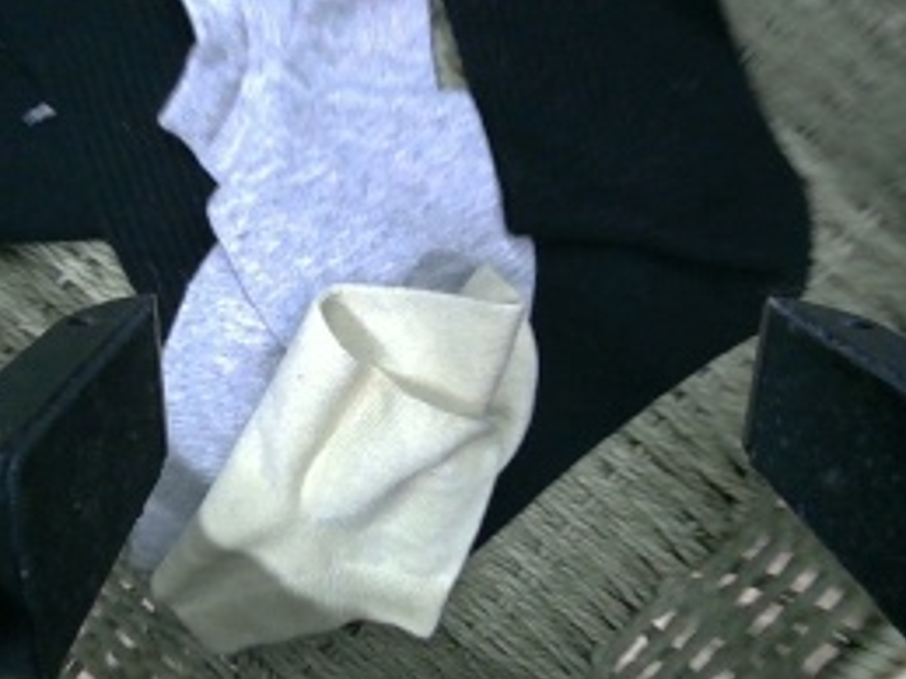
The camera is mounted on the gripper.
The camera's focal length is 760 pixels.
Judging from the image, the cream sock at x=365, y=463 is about 11 centimetres long.
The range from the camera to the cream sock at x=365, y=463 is 17 centimetres.
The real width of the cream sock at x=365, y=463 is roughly 6 centimetres.
